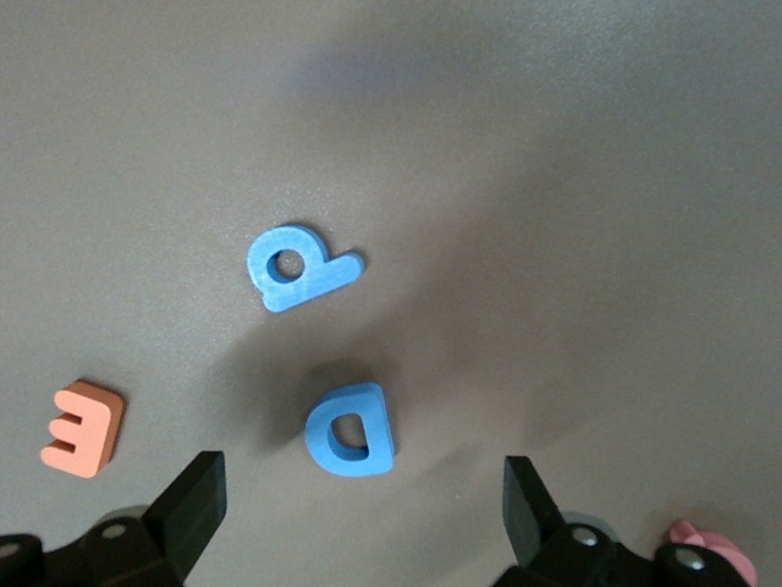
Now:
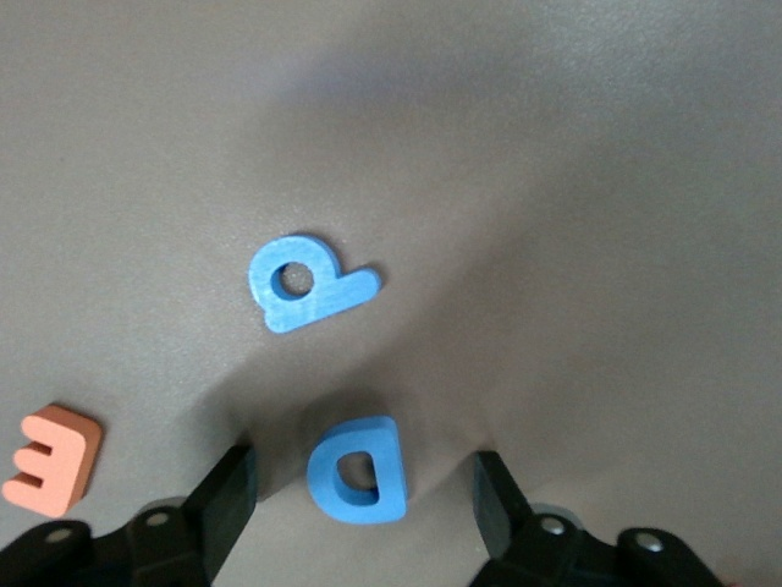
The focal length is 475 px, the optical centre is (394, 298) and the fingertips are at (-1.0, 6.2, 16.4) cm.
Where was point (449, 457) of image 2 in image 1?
[431, 417]
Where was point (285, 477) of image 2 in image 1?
[286, 437]
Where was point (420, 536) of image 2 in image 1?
[407, 487]
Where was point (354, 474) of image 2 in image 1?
[346, 433]
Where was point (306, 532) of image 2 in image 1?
[306, 485]
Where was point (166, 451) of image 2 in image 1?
[181, 419]
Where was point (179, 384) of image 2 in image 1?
[189, 359]
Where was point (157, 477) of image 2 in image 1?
[173, 442]
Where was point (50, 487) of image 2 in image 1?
[82, 452]
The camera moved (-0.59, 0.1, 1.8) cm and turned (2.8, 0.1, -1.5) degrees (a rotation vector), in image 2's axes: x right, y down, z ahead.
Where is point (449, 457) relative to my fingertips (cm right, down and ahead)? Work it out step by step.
In image 1: (431, 417)
Lens distortion: small
With the camera's turn undone = (431, 417) rotated by (-2.8, -0.1, 1.5) degrees = (427, 443)
Parallax in x = 427 - 449 = -22 px
Pixels from centre = 427 - 394 = 33 px
Depth = (focal length × move right - pixels from centre × move ahead) / parallax = (475 × (-0.59) - 33 × 1.8) / (-22) = (-280.25 - 59.4) / (-22) = -339.65 / (-22) = 15.4 cm
Right of the camera = (x - centre x) × depth / focal length = (449 - 394) × 15.4 / 475 = 1.8 cm
Down from the camera = (y - centre y) × depth / focal length = (457 - 298) × 15.4 / 475 = 5.2 cm
From the fingertips = (right, down, depth) - fingertips = (1.8, 5.2, 15.4) - (-1.0, 6.2, 16.4) = (2.8, -1.0, -1.0) cm
Between the fingers? maybe
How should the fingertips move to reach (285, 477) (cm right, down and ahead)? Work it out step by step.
In image 1: (286, 437)
Lens distortion: small
With the camera's turn undone = (286, 437) rotated by (-2.8, -0.1, 1.5) degrees = (279, 460)
Parallax in y = 460 - 477 = -17 px
Pixels from centre = 460 - 298 = 162 px
Depth = (focal length × move down - pixels from centre × move ahead) / parallax = (475 × 0.1 - 162 × 1.8) / (-17) = (47.5 - 291.6) / (-17) = -244.1 / (-17) = 14.4 cm
Right of the camera = (x - centre x) × depth / focal length = (285 - 394) × 14.4 / 475 = -3.3 cm
Down from the camera = (y - centre y) × depth / focal length = (477 - 298) × 14.4 / 475 = 5.4 cm
From the fingertips = (right, down, depth) - fingertips = (-3.3, 5.4, 14.4) - (-1.0, 6.2, 16.4) = (-2.3, -0.8, -2.0) cm
Between the fingers? maybe
